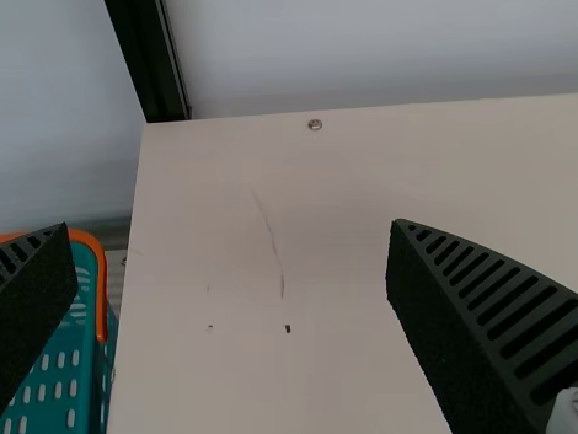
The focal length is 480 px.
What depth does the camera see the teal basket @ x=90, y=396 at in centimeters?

35

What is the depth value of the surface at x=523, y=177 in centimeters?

43

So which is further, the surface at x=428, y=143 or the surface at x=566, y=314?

surface at x=428, y=143

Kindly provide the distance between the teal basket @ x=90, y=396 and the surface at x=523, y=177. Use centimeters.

40

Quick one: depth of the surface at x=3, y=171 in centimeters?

57

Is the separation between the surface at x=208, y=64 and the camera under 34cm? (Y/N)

N

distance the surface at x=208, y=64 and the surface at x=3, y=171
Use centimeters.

30

